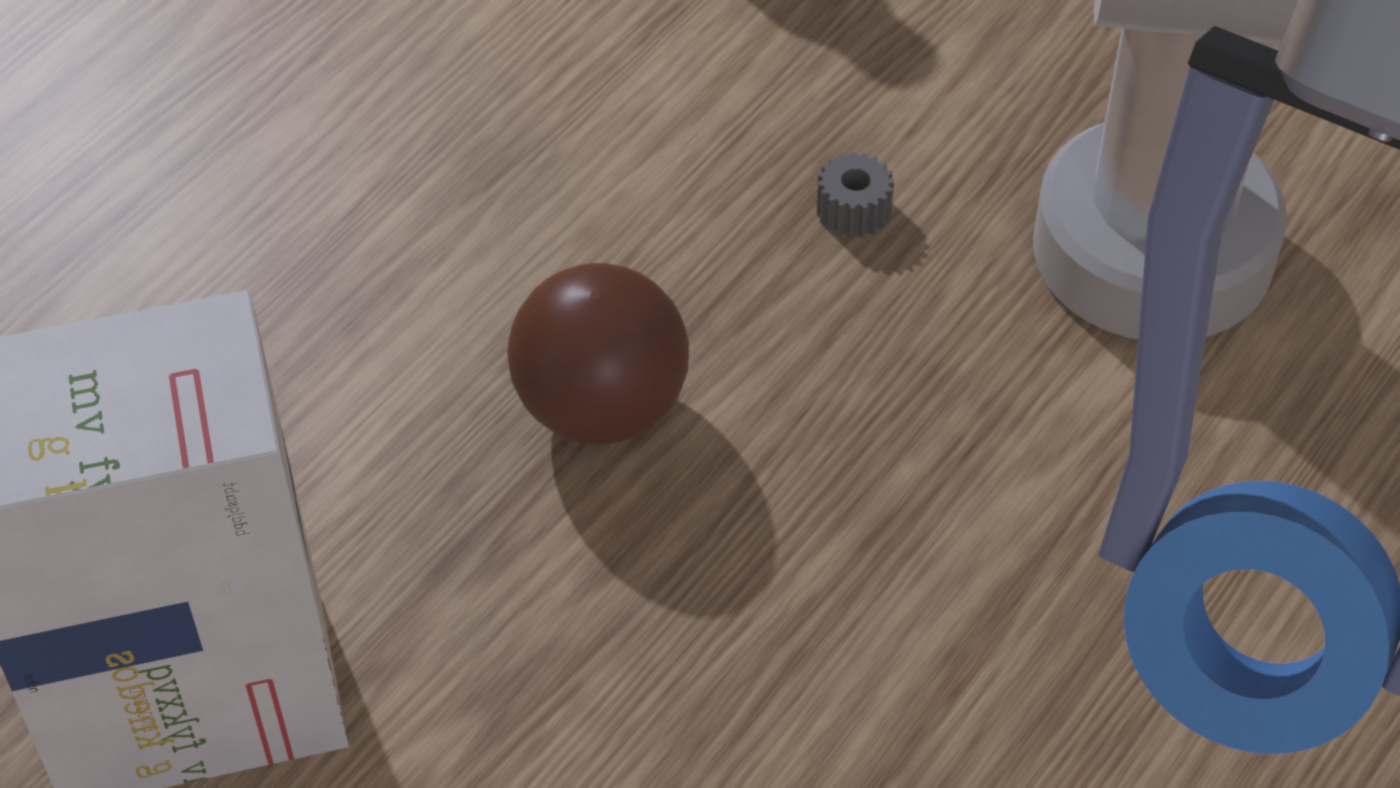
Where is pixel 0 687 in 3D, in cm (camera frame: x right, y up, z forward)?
(-24.3, -10.2, 84.6)

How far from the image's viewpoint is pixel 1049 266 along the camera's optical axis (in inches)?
37.15

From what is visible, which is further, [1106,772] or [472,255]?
[472,255]

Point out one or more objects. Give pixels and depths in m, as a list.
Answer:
- ball (598, 353): 0.860 m

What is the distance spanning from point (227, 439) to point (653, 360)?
208mm

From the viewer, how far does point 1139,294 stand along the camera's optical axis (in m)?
0.915

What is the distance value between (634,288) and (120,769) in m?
0.243

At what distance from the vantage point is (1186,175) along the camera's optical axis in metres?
0.520

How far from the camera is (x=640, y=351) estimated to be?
864mm

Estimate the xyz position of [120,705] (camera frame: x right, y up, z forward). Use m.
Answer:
(-0.185, -0.099, 0.776)

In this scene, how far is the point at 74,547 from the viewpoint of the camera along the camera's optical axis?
0.707 m

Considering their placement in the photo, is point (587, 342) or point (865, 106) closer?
point (587, 342)

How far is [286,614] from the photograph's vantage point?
76.0cm

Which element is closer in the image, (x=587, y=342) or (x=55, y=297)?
(x=587, y=342)

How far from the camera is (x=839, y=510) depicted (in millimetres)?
891

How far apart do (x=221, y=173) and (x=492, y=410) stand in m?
0.170

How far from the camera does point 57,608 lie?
0.728 metres

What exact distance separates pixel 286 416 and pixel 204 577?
190 mm
